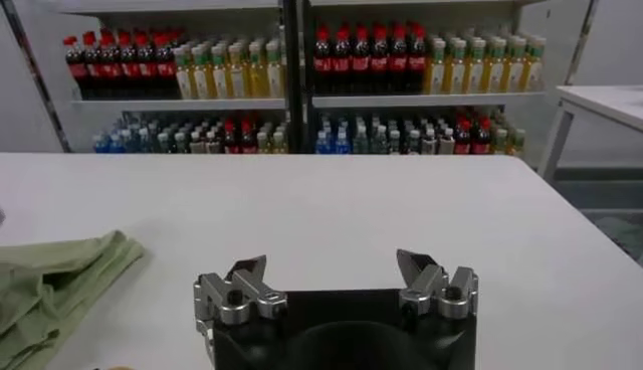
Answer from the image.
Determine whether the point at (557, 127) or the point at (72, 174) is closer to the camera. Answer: The point at (72, 174).
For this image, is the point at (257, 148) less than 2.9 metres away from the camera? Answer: Yes.
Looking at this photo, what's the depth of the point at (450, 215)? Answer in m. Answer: Approximately 0.472 metres.
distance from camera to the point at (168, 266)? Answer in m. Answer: Approximately 0.394 metres.
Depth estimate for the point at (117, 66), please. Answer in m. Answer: Approximately 1.293 metres.
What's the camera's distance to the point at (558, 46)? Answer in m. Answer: Approximately 1.172 metres.
